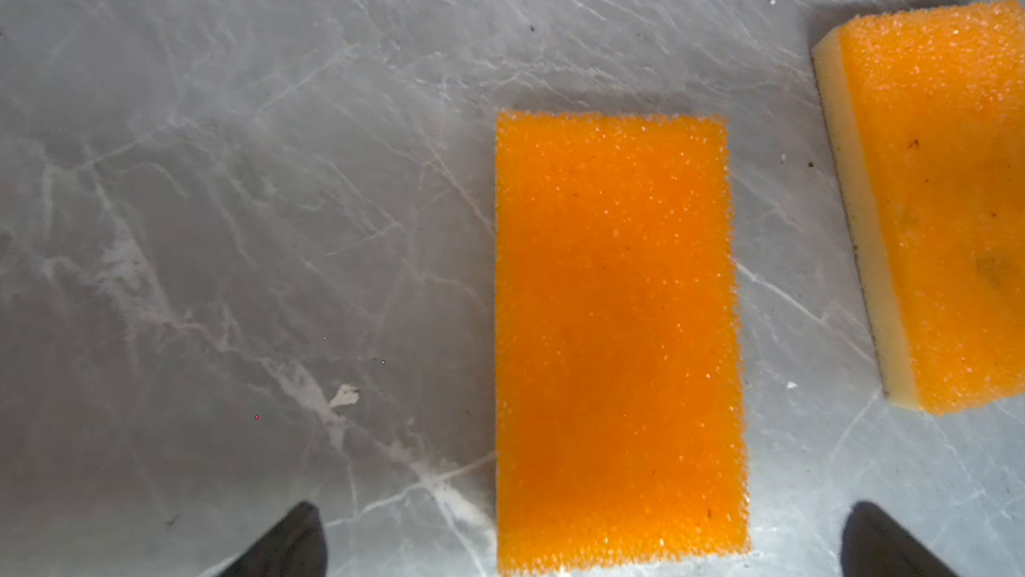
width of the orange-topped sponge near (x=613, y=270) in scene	68 mm
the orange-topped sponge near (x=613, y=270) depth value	152 mm
